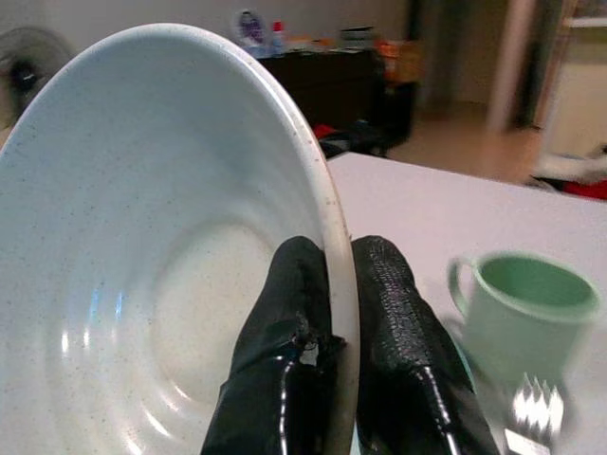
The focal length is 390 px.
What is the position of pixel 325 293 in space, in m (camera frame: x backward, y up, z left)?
(-0.069, -0.012, -0.004)

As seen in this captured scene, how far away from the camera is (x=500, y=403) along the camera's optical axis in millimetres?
281

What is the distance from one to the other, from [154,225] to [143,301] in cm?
3.0

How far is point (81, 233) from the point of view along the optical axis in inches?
5.85

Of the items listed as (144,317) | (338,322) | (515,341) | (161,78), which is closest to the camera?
(338,322)

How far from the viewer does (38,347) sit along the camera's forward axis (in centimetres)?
14.6

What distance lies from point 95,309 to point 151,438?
53 mm

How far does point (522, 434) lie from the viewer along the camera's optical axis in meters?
0.26

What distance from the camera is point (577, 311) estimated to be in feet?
0.90

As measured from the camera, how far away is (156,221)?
14.4cm

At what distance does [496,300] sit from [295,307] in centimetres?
25.1

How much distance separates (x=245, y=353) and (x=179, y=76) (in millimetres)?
81

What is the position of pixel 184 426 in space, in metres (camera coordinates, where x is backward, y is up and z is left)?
(-0.130, -0.069, 0.040)

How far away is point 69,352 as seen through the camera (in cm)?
14.8

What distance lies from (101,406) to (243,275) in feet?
0.25

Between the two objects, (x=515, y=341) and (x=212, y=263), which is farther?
(x=515, y=341)

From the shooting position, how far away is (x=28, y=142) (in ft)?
0.43

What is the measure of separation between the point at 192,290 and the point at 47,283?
5.9cm

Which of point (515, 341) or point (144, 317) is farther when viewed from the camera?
point (515, 341)

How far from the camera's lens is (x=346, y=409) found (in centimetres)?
6.3

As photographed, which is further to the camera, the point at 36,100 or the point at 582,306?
the point at 582,306

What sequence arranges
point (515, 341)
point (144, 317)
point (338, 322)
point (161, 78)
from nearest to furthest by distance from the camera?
point (338, 322) → point (161, 78) → point (144, 317) → point (515, 341)

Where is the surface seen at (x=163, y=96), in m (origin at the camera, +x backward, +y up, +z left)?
(-0.119, 0.039, 0.043)
